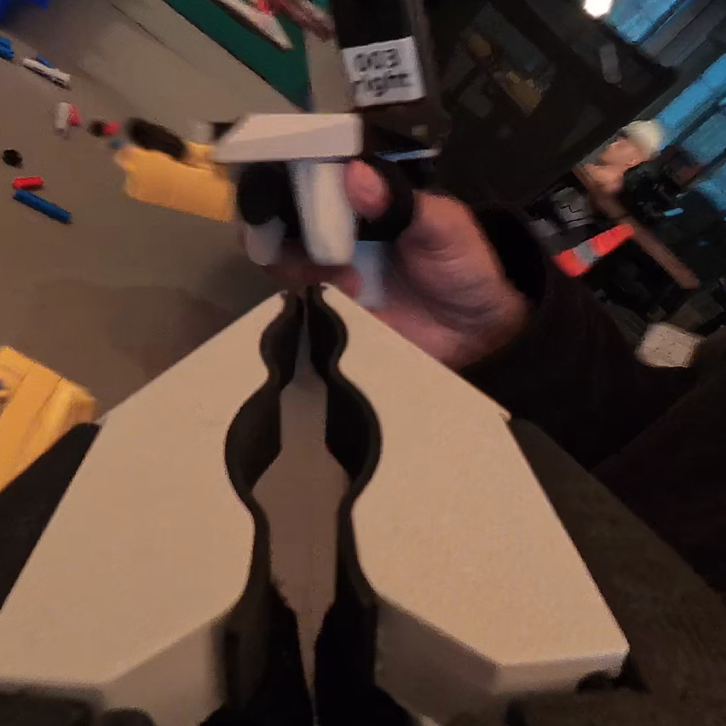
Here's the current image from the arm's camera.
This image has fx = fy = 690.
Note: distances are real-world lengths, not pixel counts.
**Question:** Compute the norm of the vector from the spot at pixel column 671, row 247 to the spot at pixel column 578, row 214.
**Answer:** about 0.528 metres

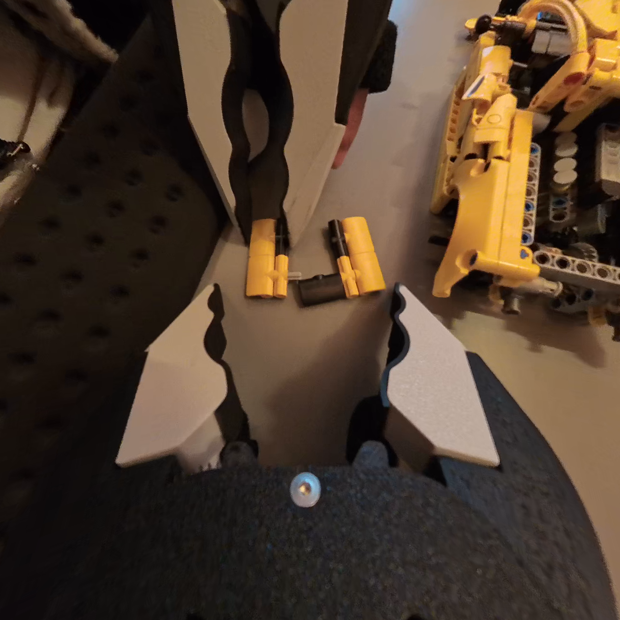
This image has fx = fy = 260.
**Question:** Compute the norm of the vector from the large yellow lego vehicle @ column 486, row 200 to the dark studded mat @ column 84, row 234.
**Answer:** about 0.196 metres

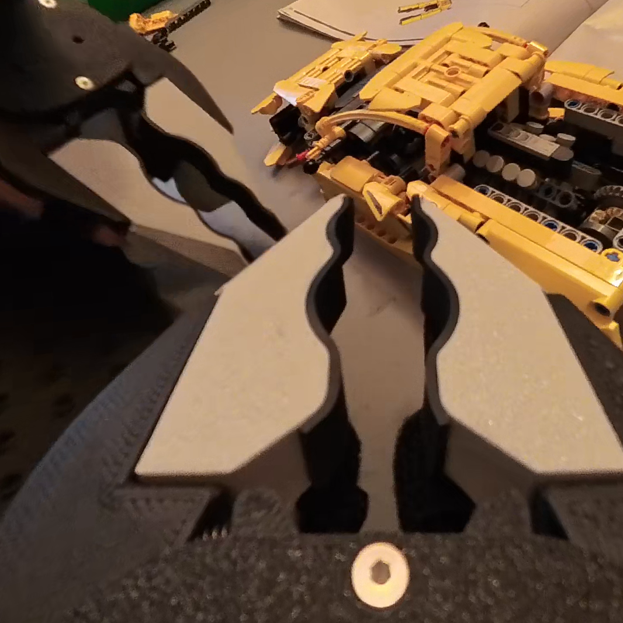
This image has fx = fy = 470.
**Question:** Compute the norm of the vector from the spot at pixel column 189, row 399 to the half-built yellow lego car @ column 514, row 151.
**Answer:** about 0.171 metres

